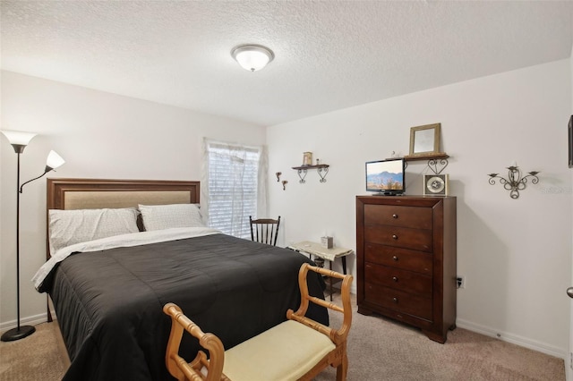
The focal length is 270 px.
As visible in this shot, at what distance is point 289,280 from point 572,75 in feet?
8.36

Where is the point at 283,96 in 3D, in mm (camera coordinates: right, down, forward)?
(-36, -1094, 3086)

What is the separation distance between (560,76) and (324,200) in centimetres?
258

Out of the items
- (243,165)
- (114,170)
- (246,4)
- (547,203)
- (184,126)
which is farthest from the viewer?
(243,165)

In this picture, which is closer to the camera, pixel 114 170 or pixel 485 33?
pixel 485 33

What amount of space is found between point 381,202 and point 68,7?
277cm

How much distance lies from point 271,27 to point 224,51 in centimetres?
50

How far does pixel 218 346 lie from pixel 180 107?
3.30m

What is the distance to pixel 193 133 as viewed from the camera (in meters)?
3.77

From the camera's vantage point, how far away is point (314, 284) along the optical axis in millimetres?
2074

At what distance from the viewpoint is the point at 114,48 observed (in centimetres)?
206

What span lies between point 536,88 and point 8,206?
4809 mm

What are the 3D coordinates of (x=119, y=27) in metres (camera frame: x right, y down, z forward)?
(-1.11, -1.09, 1.78)

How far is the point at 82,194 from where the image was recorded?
2.82 meters

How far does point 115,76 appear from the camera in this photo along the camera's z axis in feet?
8.46

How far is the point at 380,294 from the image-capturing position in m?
2.68

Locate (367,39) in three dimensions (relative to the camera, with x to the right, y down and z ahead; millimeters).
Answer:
(581, -1082, 1911)

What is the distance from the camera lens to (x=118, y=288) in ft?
4.73

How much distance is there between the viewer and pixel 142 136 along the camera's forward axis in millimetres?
3311

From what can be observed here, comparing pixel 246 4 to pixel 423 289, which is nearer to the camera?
pixel 246 4

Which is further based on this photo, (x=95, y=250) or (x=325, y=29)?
(x=95, y=250)

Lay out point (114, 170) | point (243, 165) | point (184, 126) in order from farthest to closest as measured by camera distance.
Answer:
point (243, 165)
point (184, 126)
point (114, 170)

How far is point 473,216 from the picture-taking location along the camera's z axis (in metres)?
2.54
